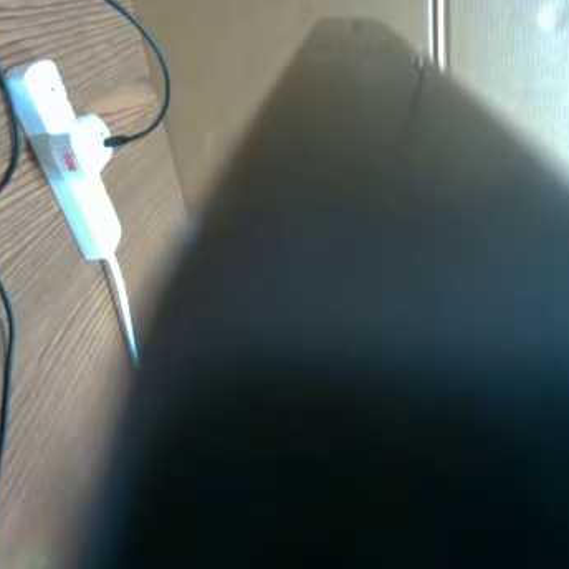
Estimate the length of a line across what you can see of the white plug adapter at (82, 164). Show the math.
Physical span ≈ 20.2 cm
Endpoints: (33, 61), (119, 242)
Span in pixels = √((119 − 33)² + (242 − 61)²) = 200 px
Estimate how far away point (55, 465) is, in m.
0.503
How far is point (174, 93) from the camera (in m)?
0.836
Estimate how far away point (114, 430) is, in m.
0.621
